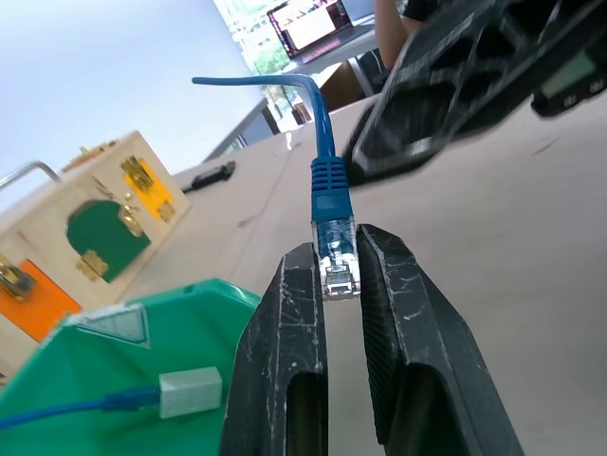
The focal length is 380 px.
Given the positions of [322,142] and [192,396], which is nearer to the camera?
[322,142]

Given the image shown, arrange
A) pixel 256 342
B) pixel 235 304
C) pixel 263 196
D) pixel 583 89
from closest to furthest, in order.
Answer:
1. pixel 256 342
2. pixel 583 89
3. pixel 235 304
4. pixel 263 196

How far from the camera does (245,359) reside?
0.198 feet

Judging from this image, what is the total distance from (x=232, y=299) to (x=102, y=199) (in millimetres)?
290

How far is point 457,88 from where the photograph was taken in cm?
7.7

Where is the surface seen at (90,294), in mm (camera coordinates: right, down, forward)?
(-211, 64, 375)

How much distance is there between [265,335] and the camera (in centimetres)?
6.3

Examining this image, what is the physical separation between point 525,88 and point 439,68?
20 millimetres

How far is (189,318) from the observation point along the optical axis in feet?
0.691

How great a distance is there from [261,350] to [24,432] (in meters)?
0.217

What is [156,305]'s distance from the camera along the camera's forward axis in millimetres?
209

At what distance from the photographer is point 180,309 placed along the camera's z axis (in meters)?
0.207

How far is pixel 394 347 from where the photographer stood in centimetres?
6.0

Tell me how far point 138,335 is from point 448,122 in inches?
8.52

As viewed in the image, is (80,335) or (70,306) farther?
(70,306)

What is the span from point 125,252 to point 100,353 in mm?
201

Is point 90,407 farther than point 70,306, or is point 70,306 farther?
point 70,306

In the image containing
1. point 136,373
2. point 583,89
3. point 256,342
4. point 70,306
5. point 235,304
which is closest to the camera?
point 256,342

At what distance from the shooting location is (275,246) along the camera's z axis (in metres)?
0.344

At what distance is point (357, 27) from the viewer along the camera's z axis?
1140 mm

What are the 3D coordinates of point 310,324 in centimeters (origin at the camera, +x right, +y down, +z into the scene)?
(0.1, 1.6, 6.3)

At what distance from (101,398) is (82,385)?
0.025 meters

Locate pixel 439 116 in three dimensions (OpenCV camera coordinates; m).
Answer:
(0.029, -0.024, 0.079)
